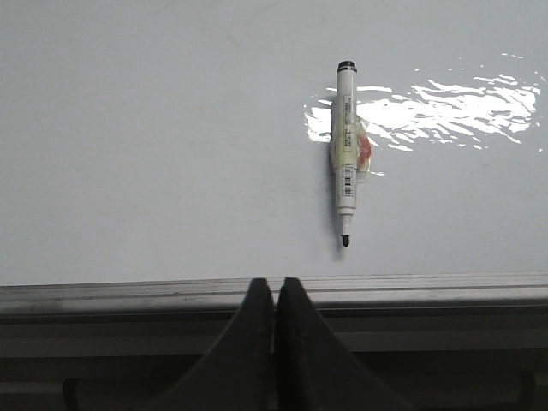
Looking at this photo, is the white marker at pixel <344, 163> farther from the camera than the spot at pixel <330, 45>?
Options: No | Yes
No

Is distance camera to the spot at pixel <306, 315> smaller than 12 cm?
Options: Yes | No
Yes

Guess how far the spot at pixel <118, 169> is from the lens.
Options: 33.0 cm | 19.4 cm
33.0 cm

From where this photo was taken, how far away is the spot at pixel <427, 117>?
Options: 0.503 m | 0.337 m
0.337 m

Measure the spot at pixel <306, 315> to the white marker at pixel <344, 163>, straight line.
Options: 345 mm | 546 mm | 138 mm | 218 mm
218 mm

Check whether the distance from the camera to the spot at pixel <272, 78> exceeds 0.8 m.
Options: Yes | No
No

